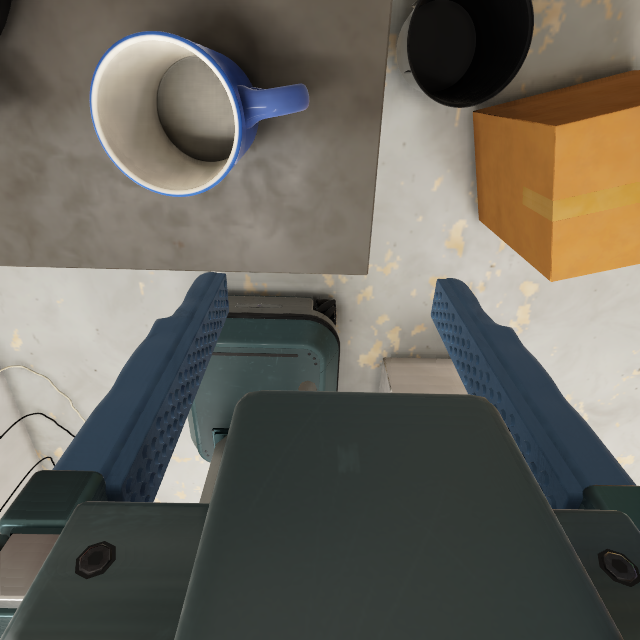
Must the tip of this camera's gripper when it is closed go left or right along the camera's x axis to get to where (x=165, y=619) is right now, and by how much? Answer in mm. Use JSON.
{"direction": "left", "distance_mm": 22}

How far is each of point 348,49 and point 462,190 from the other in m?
1.023

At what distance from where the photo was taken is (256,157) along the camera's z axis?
0.325 metres

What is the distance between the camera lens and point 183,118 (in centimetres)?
30.5

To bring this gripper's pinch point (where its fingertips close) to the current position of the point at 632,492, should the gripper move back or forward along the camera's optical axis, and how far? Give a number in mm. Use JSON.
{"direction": "back", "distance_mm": 92}

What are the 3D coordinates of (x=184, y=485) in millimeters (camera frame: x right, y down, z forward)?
(-581, 710, 1821)

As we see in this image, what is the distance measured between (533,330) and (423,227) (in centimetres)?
55.0

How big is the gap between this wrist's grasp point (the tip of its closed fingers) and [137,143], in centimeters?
18.1

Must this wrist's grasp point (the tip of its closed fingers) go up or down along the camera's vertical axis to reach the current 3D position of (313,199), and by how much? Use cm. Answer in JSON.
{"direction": "up", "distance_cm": 8.7}

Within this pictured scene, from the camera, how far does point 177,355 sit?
0.113 m

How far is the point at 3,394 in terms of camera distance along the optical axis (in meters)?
1.533

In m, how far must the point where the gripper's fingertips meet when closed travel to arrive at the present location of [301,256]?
0.202

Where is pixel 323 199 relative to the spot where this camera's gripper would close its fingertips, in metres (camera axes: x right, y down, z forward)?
(-0.002, -0.087, 0.172)

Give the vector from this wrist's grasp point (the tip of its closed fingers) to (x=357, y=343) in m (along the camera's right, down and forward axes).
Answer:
(0.126, 0.091, 1.303)

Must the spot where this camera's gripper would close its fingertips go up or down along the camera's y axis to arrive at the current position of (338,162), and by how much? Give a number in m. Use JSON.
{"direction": "up", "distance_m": 0.111}

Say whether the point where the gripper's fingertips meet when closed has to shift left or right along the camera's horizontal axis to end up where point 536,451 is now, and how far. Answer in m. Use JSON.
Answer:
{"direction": "right", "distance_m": 0.041}

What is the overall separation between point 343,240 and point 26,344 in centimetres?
152.9

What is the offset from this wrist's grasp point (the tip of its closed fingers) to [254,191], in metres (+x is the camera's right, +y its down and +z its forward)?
(-0.056, -0.092, 0.169)

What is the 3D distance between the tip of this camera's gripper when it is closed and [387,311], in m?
1.261

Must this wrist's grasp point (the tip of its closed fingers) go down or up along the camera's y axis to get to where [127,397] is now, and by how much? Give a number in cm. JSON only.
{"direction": "down", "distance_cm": 2.8}
